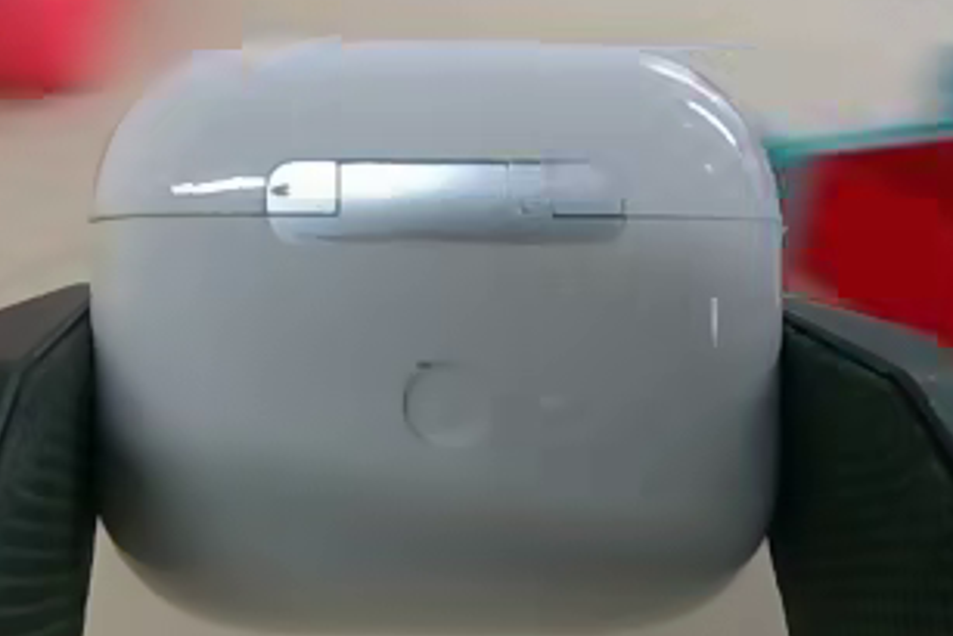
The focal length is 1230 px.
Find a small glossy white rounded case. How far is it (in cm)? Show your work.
Pixel: (442, 302)
Opposite edges: (97, 336), (777, 336)
Size in the image = 777 - 97 = 680 px
Physical size ≈ 4.8 cm
Depth = focal length * physical size / size in the image = 1230 * 4.8 / 680 = 8.7 cm
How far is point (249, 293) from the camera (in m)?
0.09
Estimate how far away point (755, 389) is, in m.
0.09
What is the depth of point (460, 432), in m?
0.09
